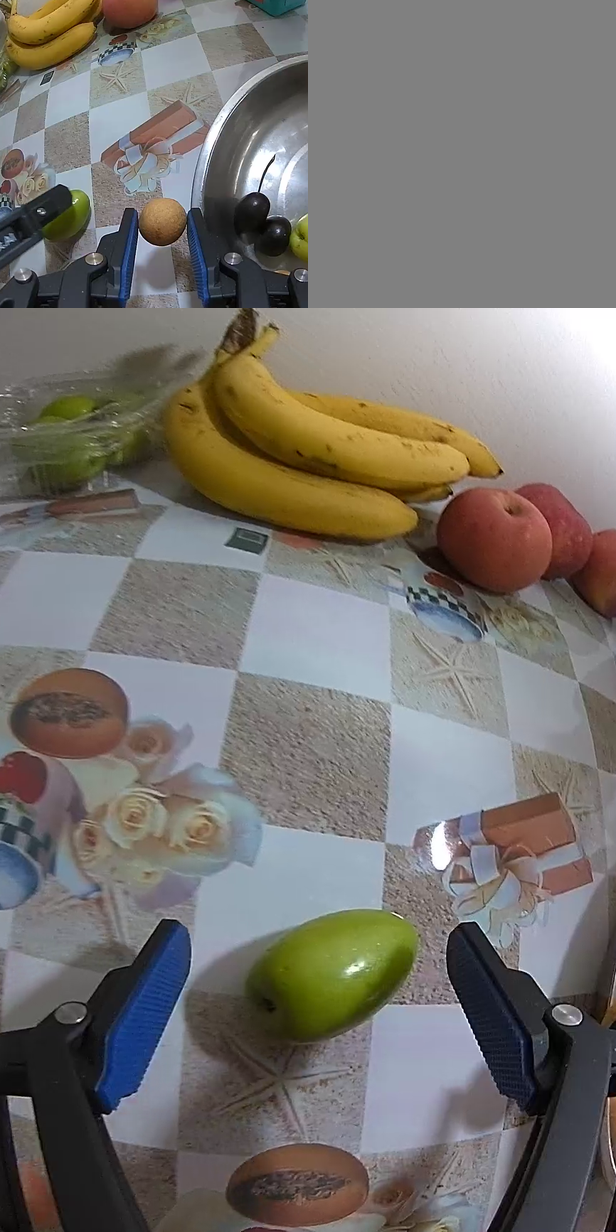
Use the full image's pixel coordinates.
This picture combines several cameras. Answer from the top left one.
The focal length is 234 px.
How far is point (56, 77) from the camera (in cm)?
28.9
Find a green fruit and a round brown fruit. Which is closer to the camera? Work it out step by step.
Green fruit: pixel (72, 217), depth ≈ 17.8 cm
Round brown fruit: pixel (163, 221), depth ≈ 11.5 cm
Compare the depths: 11.5 < 17.8
Closer to the camera: round brown fruit
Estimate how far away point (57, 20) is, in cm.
25.4
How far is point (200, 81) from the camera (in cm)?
21.1
